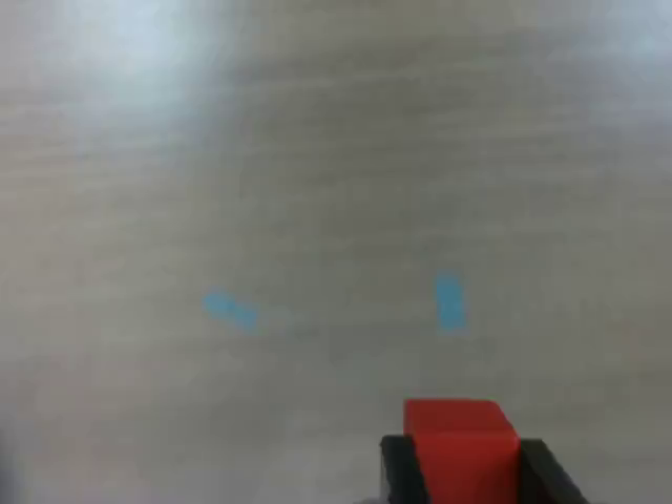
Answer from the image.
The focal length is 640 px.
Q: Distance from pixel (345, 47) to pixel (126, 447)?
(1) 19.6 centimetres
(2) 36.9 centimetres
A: 1
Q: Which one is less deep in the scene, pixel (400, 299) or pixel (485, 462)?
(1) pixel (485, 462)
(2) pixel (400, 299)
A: 1
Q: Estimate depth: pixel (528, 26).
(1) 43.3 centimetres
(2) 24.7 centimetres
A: 2
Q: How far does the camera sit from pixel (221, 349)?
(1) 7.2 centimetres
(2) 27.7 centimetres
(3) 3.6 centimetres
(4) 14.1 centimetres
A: 2
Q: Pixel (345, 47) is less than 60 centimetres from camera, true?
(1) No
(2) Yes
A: 2
